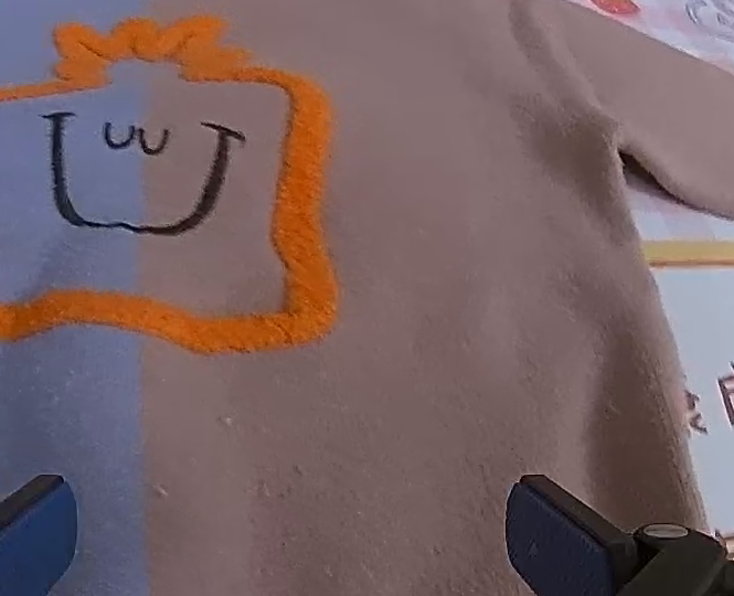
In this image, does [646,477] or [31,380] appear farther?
[646,477]

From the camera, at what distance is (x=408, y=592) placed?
20.8 centimetres

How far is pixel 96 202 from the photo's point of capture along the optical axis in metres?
0.264

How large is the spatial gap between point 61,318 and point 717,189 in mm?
289

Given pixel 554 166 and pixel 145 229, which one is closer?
pixel 145 229

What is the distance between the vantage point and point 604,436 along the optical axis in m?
0.252

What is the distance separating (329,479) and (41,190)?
0.445 feet

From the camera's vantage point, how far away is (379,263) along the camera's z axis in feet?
0.905

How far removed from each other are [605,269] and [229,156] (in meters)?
0.143

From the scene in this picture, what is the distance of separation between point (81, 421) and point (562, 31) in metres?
0.316

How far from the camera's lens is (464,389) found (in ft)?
0.830

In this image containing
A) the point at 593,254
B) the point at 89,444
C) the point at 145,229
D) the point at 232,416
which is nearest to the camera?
the point at 89,444

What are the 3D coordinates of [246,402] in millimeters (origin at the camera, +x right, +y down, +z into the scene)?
(-34, 30, 232)

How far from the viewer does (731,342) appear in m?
0.304

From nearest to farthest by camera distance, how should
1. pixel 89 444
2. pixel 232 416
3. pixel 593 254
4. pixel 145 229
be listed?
1. pixel 89 444
2. pixel 232 416
3. pixel 145 229
4. pixel 593 254

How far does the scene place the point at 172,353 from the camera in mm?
231

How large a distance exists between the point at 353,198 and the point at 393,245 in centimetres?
2.4

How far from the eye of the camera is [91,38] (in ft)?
1.061

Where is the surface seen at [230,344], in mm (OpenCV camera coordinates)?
(-40, 14, 241)

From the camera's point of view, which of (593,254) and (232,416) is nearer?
(232,416)

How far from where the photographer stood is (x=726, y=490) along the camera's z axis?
10.23 inches

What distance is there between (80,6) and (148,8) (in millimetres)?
31

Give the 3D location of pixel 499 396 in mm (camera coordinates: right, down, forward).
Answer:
(41, 31, 254)
